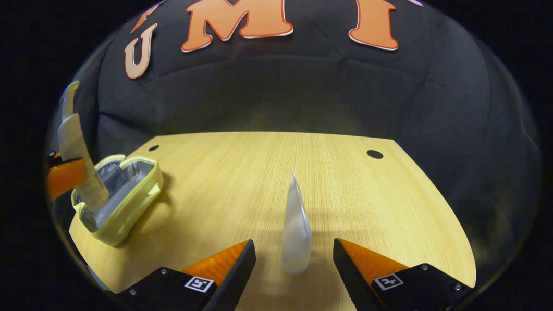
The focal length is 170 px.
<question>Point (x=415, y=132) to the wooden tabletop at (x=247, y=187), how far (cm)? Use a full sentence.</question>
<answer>A straight line from point (x=415, y=132) to the wooden tabletop at (x=247, y=187) would be 65.8 cm long.</answer>
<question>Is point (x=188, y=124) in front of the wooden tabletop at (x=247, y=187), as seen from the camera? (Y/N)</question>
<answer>N.</answer>
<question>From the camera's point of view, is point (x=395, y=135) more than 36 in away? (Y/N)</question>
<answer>N.</answer>
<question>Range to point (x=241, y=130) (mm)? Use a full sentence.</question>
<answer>Looking through the camera, point (x=241, y=130) is about 630 mm away.</answer>
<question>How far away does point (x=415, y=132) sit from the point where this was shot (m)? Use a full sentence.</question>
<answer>The range from the camera to point (x=415, y=132) is 0.492 m.</answer>
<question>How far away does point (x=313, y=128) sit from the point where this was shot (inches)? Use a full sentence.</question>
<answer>Looking through the camera, point (x=313, y=128) is about 23.0 in away.</answer>
